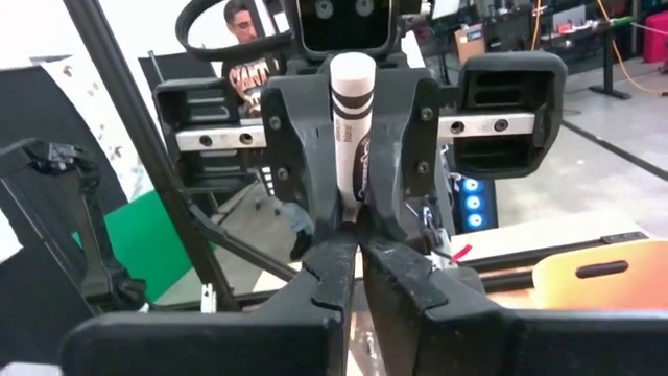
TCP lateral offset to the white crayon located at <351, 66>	left by 0.006m
